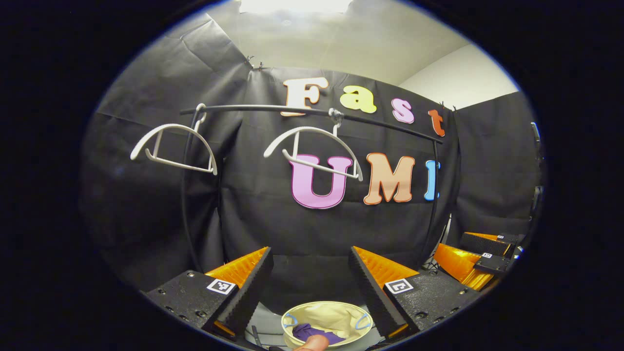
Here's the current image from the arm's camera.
1. From where the camera sits, does pixel (245, 220) lie nearer than pixel (390, 263)? Write 1 for yes and 0 for no.
0
2. Could you estimate how far pixel (229, 277) is from the camera? Report lengths in millimetres.
76
3. Measure the straight-line distance from pixel (245, 220) to pixel (314, 91). Report lengths in millimetres.
838
4. is pixel (239, 261) nearer to camera compared to pixel (314, 91)
Write 1 for yes and 0 for no.
1
5. how far is it pixel (239, 261) to pixel (390, 263)
Report lengths in millimetres.
123
6. Which lies at a shorter distance from the camera: pixel (331, 126) or pixel (192, 235)?
pixel (192, 235)
